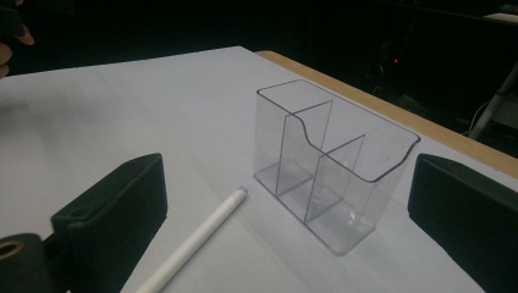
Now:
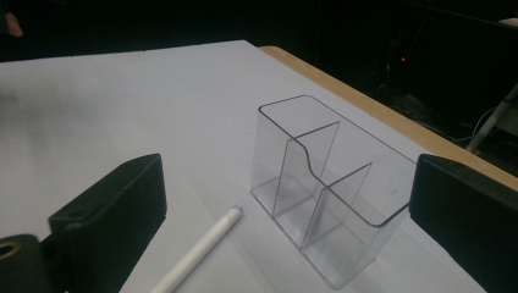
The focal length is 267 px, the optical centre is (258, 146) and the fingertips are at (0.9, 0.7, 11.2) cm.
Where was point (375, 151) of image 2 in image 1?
[368, 123]
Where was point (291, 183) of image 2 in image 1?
[292, 167]
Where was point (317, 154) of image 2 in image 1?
[314, 132]
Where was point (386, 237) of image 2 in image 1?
[383, 202]
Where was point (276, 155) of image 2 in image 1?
[276, 132]
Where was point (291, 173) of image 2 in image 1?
[291, 158]
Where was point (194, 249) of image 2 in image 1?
[203, 225]
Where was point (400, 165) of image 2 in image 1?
[391, 132]
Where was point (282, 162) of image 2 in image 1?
[281, 140]
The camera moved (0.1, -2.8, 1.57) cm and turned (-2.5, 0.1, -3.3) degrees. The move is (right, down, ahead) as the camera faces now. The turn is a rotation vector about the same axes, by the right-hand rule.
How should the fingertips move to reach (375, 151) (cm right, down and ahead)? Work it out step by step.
In image 1: (368, 123)
Lens distortion: small
With the camera's turn undone = (368, 123) rotated by (2.5, -0.1, 3.3) degrees = (369, 118)
Parallax in y = 118 - 151 = -33 px
Pixels from centre = 118 - 146 = -28 px
Depth = (focal length × move down - pixels from centre × move ahead) / parallax = (267 × (-2.8) - (-28) × 1.57) / (-33) = (-747.6 - (-43.96)) / (-33) = -703.64 / (-33) = 21.3 cm
Right of the camera = (x - centre x) × depth / focal length = (375 - 258) × 21.3 / 267 = 9.3 cm
Down from the camera = (y - centre y) × depth / focal length = (151 - 146) × 21.3 / 267 = 0.4 cm
Offset = (right, down, depth) - fingertips = (9.3, 0.4, 21.3) - (0.9, 0.7, 11.2) = (8.4, -0.3, 10.1) cm
Is that point where the fingertips would close? no
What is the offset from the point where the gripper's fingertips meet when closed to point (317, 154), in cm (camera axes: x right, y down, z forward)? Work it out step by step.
In image 1: (314, 132)
Lens distortion: small
With the camera's turn undone = (314, 132) rotated by (2.5, -0.1, 3.3) degrees = (315, 124)
Parallax in y = 124 - 154 = -30 px
Pixels from centre = 124 - 146 = -22 px
Depth = (focal length × move down - pixels from centre × move ahead) / parallax = (267 × (-2.8) - (-22) × 1.57) / (-30) = (-747.6 - (-34.54)) / (-30) = -713.06 / (-30) = 23.8 cm
Right of the camera = (x - centre x) × depth / focal length = (317 - 258) × 23.8 / 267 = 5.3 cm
Down from the camera = (y - centre y) × depth / focal length = (154 - 146) × 23.8 / 267 = 0.7 cm
Offset = (right, down, depth) - fingertips = (5.3, 0.7, 23.8) - (0.9, 0.7, 11.2) = (4.4, 0.0, 12.6) cm
Is that point where the fingertips would close? no
